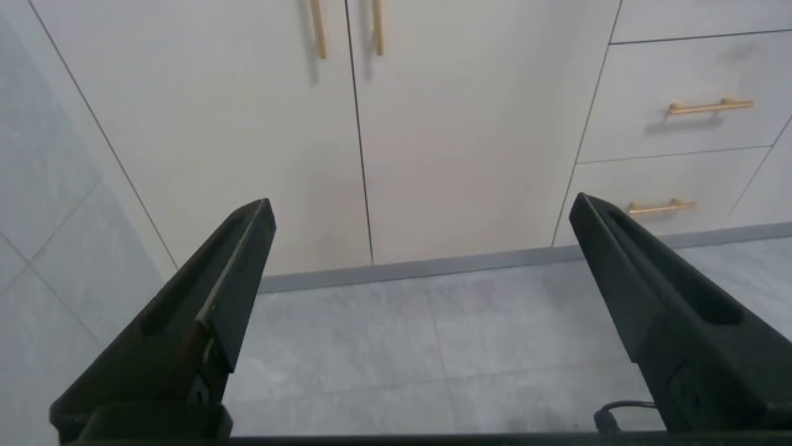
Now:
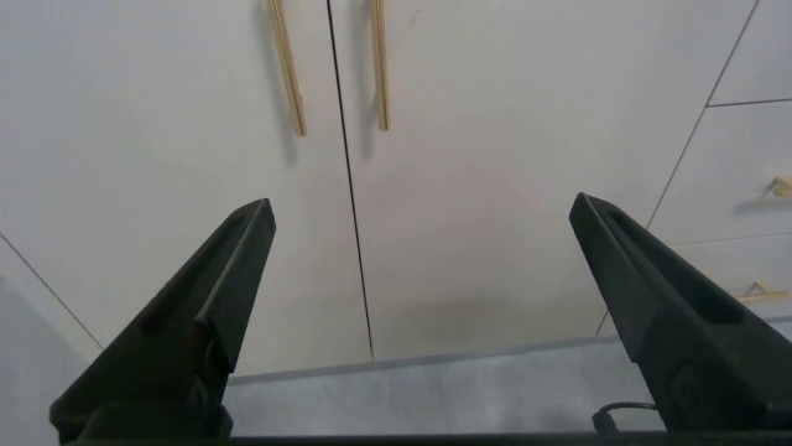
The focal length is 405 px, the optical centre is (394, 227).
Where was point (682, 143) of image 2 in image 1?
[592, 70]
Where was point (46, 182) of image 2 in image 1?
[154, 86]
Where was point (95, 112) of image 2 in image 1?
[194, 34]
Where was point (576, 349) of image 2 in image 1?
[540, 268]
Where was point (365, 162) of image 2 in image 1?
[367, 78]
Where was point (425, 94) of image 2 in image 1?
[407, 27]
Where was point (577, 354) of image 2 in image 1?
[541, 272]
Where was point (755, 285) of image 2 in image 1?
[673, 201]
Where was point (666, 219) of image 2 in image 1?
[592, 136]
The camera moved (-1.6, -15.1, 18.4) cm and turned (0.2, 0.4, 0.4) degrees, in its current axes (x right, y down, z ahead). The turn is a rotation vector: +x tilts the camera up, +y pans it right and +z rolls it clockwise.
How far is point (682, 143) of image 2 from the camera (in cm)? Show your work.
Same point in image 1: (592, 70)
Lens distortion: small
With the camera's turn undone = (592, 70) rotated by (-0.2, -0.4, -0.4) degrees = (587, 71)
Shift in x = 587 - 682 = -95 px
Pixels from centre = 587 - 394 = 193 px
Depth = (focal length * move right - pixels from centre * move ahead) / shift = (405 * (-1.6) - 193 * 18.4) / (-95) = (-648 - 3551.2) / (-95) = -4199.2 / (-95) = 44.2 cm
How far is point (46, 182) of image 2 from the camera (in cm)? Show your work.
Same point in image 1: (154, 86)
Lens distortion: small
With the camera's turn undone = (154, 86) rotated by (-0.2, -0.4, -0.4) degrees = (149, 89)
Shift in x = 149 - 46 = 103 px
Pixels from centre = 149 - 394 = -245 px
Depth = (focal length * move right - pixels from centre * move ahead) / shift = (405 * (-1.6) - (-245) * 18.4) / 103 = (-648 - (-4508)) / 103 = 3860 / 103 = 37.5 cm
